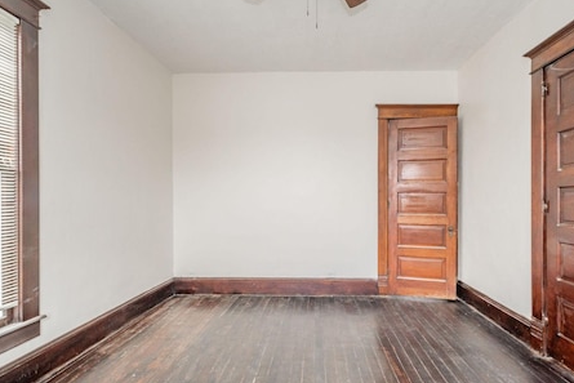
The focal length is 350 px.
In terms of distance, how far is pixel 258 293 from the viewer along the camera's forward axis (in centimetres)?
465

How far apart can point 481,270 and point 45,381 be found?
4.18 metres

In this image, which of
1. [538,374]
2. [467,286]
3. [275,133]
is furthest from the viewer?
[275,133]

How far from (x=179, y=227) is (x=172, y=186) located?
0.58m

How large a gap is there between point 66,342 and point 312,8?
3.47 meters

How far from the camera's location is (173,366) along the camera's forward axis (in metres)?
2.65

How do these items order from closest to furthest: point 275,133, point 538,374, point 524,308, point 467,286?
point 538,374 < point 524,308 < point 467,286 < point 275,133

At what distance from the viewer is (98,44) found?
332 centimetres

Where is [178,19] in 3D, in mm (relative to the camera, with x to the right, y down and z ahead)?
(-1033, -1639, 3486)

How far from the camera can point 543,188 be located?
8.98ft

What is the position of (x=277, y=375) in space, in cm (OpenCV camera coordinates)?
(-6, 135, 247)

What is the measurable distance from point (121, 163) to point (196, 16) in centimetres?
162

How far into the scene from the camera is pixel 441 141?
14.1ft

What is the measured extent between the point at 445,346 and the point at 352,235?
1.96 m

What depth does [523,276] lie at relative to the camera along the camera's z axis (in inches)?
119

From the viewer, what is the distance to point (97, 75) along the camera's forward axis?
10.8 feet

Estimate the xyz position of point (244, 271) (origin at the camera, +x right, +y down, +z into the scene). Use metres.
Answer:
(-0.58, 1.12, 4.75)

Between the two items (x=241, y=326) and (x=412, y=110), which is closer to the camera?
(x=241, y=326)

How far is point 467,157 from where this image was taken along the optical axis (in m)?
4.24

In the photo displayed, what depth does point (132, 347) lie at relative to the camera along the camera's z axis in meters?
3.02

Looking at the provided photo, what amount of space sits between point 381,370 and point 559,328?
4.73 ft

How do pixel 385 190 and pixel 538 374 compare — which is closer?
pixel 538 374

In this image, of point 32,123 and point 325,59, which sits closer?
point 32,123
